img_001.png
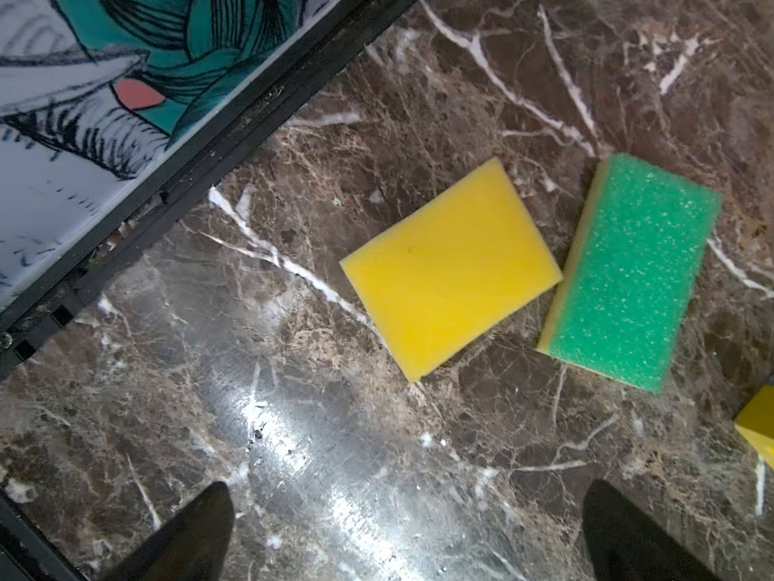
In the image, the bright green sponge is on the right.
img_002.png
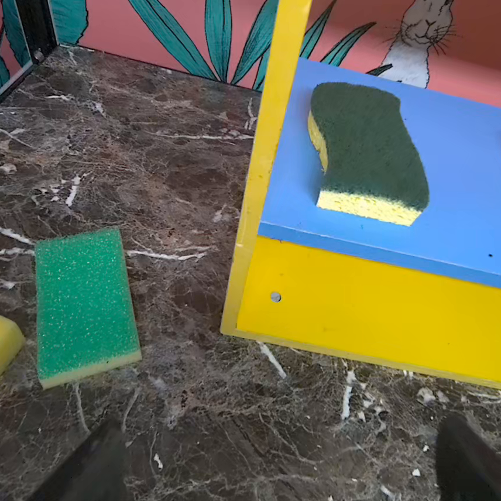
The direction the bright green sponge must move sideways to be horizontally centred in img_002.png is right.
